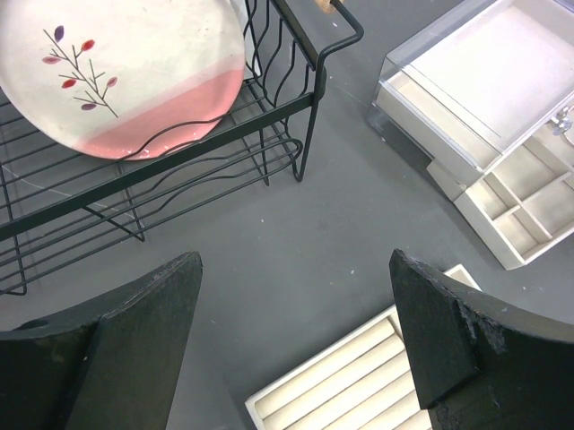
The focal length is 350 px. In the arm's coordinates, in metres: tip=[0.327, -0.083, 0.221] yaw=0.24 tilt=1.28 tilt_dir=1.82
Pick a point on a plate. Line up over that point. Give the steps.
Plate: pixel (102, 73)
Where the gripper would land: (302, 320)
Error right in the picture ≈ -0.175 m
Error up in the picture ≈ 0.197 m
Picture right, in the arm's axes = (cos(yaw), sin(yaw)) = (cos(0.24), sin(0.24)) = (0.971, 0.238)
Picture up, in the arm's axes = (-sin(yaw), cos(yaw)) = (-0.238, 0.971)
Move = error right × picture right + error up × picture up = -0.175 × (0.971, 0.238) + 0.197 × (-0.238, 0.971) = (-0.217, 0.150) m
Goal = tip + move = (0.327, -0.083) + (-0.217, 0.150) = (0.110, 0.067) m
Length of the move = √((-0.217)² + 0.150²) = 0.264 m
Lined up to begin with (within 0.02 m)? 0.264 ≥ 0.02, so no
